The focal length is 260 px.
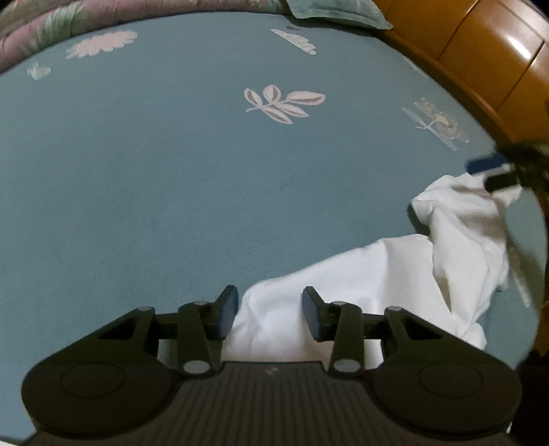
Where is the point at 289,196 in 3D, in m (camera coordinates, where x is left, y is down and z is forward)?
(-0.016, -0.029, 0.215)

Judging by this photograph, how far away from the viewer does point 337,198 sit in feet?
0.75

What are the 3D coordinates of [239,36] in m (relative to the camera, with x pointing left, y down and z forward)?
(0.059, -0.371, 0.382)

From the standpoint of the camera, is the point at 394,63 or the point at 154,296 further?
the point at 394,63

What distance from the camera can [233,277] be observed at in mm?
170

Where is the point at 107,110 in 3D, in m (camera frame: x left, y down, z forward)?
(0.179, -0.132, 0.216)

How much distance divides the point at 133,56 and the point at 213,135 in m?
0.24

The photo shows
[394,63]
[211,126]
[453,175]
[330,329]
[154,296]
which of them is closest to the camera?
[330,329]

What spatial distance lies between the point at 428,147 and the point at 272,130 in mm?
269

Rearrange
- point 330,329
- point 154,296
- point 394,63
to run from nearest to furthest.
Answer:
point 330,329
point 154,296
point 394,63

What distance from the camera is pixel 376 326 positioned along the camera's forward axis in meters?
0.10

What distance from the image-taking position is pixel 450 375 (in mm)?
47

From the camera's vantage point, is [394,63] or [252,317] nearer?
[252,317]

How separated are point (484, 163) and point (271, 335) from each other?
287 mm

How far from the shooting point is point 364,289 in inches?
6.72

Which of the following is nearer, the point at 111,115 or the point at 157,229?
the point at 157,229

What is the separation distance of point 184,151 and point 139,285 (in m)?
0.12

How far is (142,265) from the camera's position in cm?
15.7

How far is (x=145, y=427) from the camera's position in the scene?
3.6 cm

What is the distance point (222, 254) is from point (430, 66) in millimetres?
905

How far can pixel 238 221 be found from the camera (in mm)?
191

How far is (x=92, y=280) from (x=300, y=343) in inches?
5.75

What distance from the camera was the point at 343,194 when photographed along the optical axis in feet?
0.76
